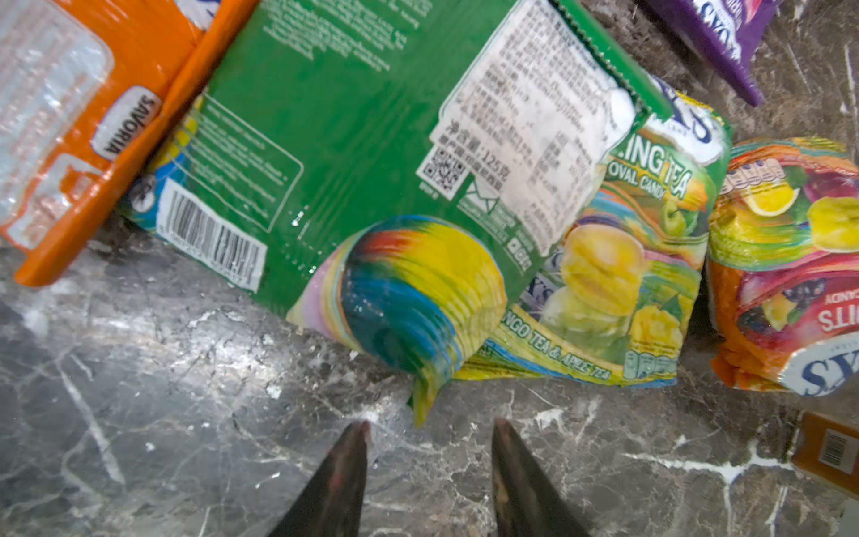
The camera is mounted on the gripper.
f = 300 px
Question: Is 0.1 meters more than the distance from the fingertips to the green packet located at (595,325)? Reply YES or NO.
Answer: YES

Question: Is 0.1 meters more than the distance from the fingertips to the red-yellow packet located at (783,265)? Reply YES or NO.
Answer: NO

